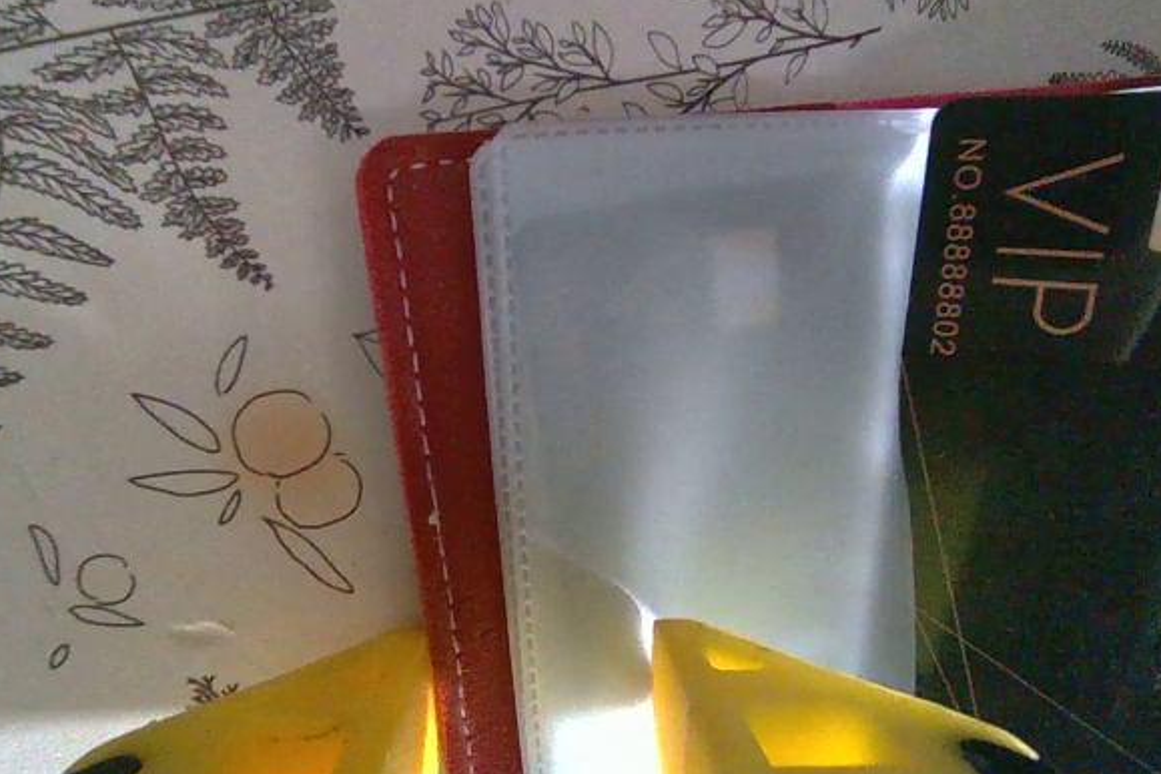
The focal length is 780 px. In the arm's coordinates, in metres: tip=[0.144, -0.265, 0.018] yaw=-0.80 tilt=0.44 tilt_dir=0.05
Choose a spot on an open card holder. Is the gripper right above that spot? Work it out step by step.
Open card holder: at (416, 494)
Spot straight below the gripper: (547, 664)
Offset right in the picture: about -0.015 m
Offset up in the picture: about 0.023 m
Picture right, in the arm's axes = (cos(yaw), sin(yaw)) = (cos(-0.80), sin(-0.80)) = (0.697, -0.717)
Picture up, in the arm's axes = (-sin(yaw), cos(yaw)) = (0.717, 0.697)
Move = offset right * picture right + offset up * picture up = -0.015 * (0.697, -0.717) + 0.023 * (0.717, 0.697) = (0.006, 0.027) m
New position = tip + move = (0.144, -0.265) + (0.006, 0.027) = (0.150, -0.238) m
Length of the move = sqrt(0.006^2 + 0.027^2) = 0.028 m
Lined up (within 0.02 m)? 0.028 >= 0.02, so no
